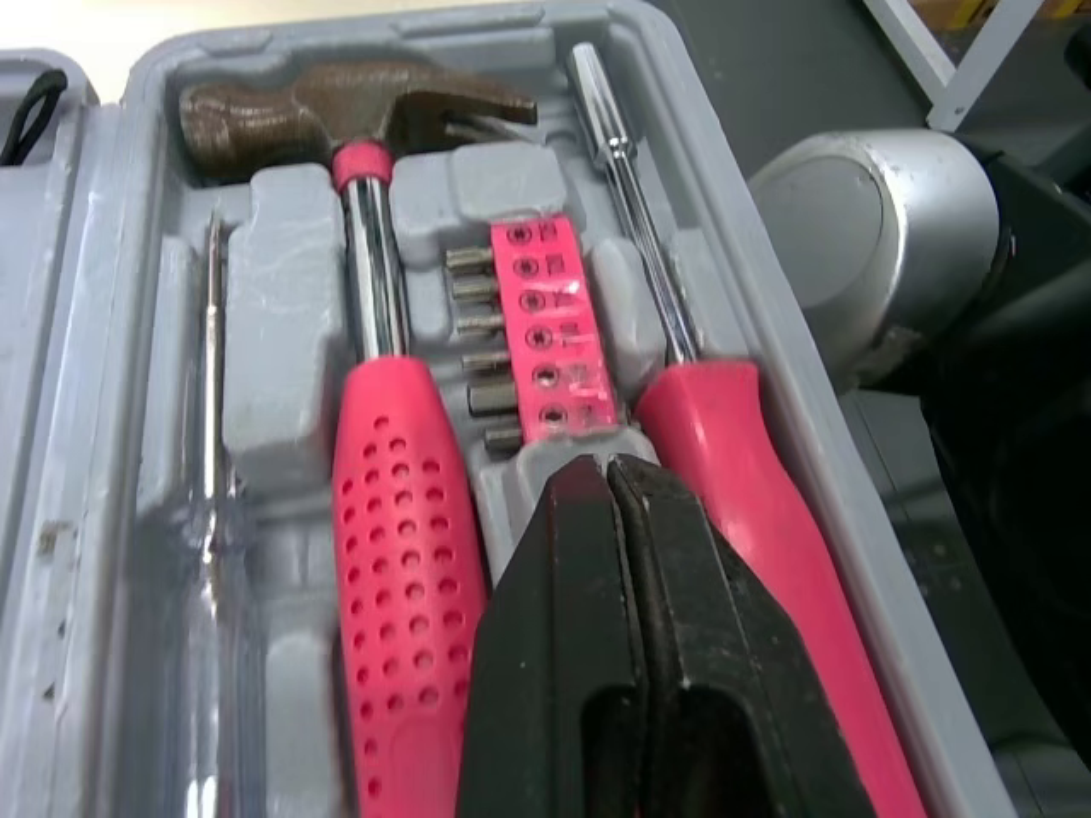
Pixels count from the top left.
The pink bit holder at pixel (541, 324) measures 0.016 m across.
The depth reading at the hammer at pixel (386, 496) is 0.101 m.
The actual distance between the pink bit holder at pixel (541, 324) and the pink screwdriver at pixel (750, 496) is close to 0.046 m.
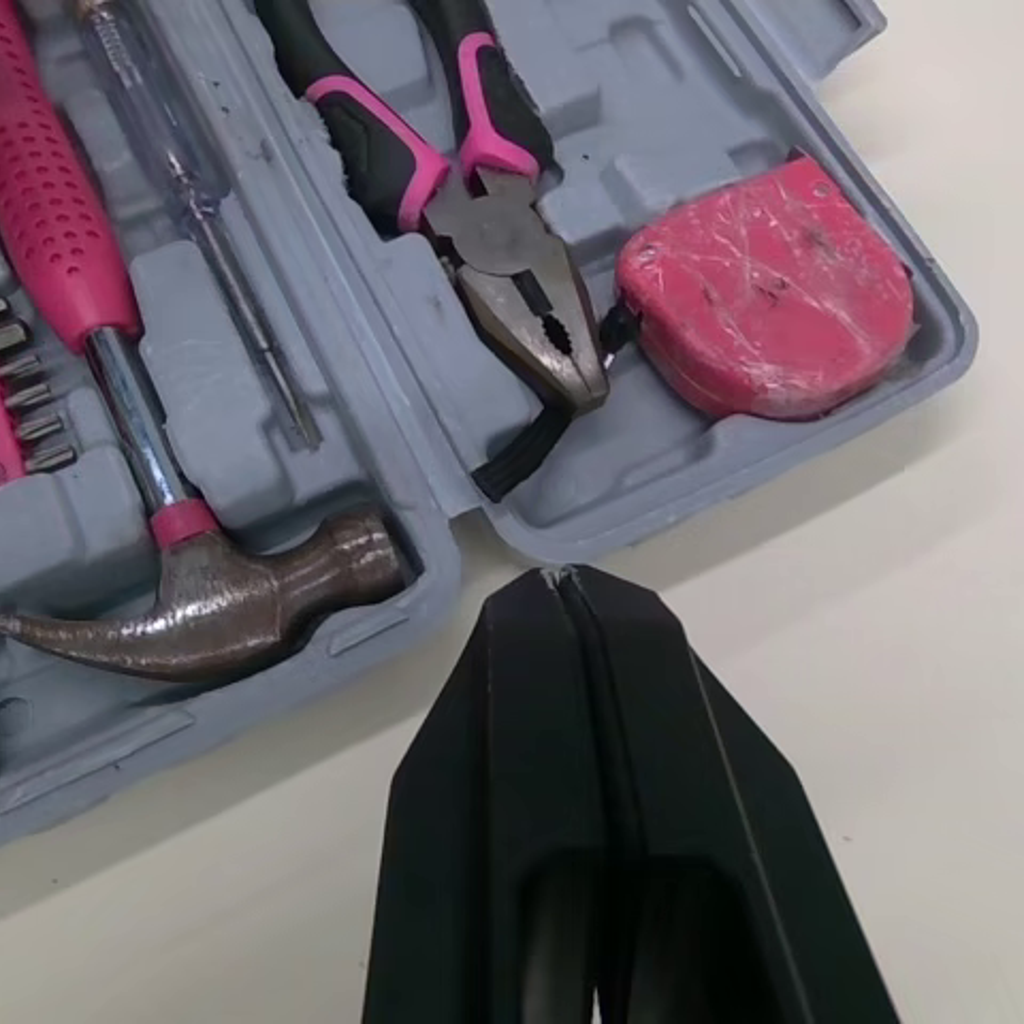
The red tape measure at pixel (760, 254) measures 0.057 m across.
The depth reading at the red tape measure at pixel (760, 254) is 0.179 m.
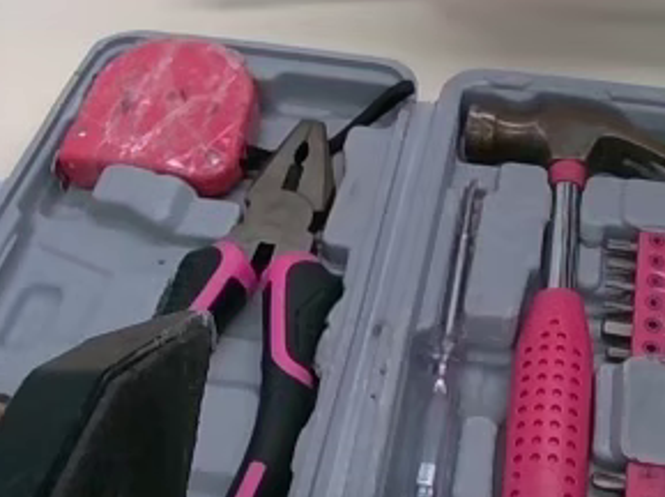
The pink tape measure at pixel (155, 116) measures 0.058 m across.
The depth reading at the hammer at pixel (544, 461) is 0.225 m.
